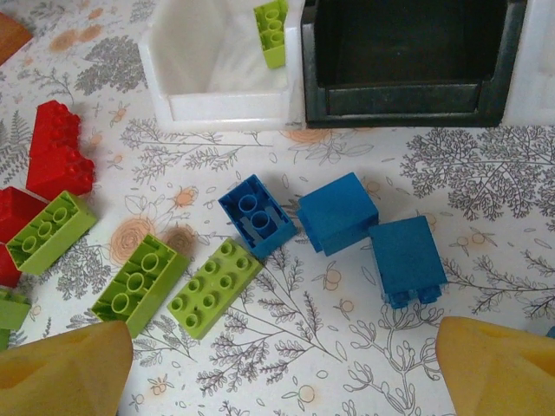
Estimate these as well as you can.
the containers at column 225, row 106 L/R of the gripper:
Left.
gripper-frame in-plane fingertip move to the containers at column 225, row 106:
4cm left / 3cm up.
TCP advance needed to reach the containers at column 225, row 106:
19cm.
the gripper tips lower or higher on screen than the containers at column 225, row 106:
Lower.
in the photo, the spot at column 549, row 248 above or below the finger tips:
Above.
